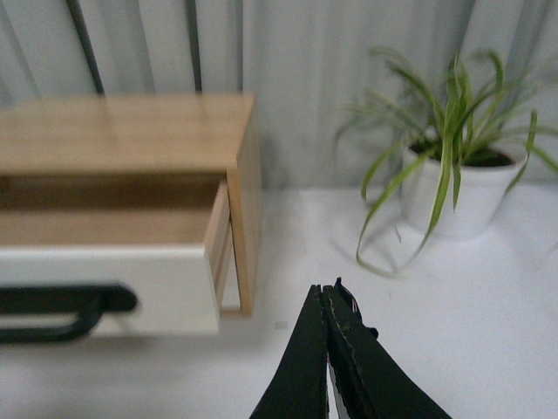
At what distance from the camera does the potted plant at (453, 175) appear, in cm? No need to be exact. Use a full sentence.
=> The image puts the potted plant at (453, 175) at a depth of 46cm.
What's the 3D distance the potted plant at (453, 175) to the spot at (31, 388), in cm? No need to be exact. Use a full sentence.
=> The straight-line distance between the potted plant at (453, 175) and the spot at (31, 388) is 55cm.
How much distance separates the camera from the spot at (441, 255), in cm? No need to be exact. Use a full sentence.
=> Looking through the camera, the spot at (441, 255) is about 52cm away.
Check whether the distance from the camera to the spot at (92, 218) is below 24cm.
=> No
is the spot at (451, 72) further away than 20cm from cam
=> Yes
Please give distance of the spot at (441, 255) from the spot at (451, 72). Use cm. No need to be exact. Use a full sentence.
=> The vector from the spot at (441, 255) to the spot at (451, 72) has a length of 30cm.
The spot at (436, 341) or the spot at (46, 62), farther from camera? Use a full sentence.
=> Given the spot at (436, 341) and the spot at (46, 62), the farther one from the lens is the spot at (46, 62).
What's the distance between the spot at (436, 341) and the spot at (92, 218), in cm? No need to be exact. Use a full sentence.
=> The direct distance between the spot at (436, 341) and the spot at (92, 218) works out to 41cm.
